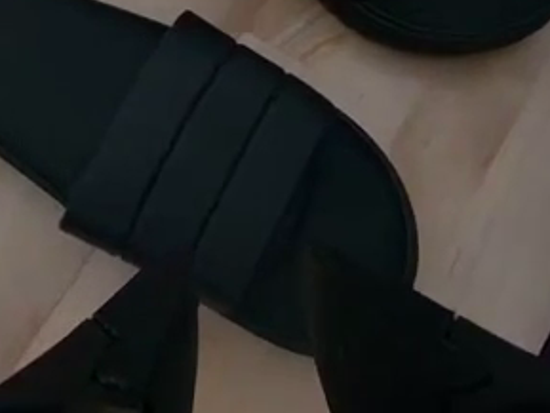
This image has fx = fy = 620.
Operator: Taking point (271, 157) as the closer one, how much farther is point (111, 265) in mm? Tell me briefly.
Robot: 42 mm more distance.
Operator: What's the depth to point (181, 330) in mm? Tell me briefly.
Robot: About 79 mm from the camera.
Operator: What is the depth value of point (497, 379) in mm? Tell me briefly.
Robot: It's about 64 mm away.
Operator: Measure the straight-line distance from point (271, 157) to point (111, 265). Answer in mm. Tell me briefly.
Robot: 101 mm
Operator: Could you tell me how far apart point (46, 193) and point (501, 29) really are in mm? Tell me briefly.
Robot: Just about 234 mm.
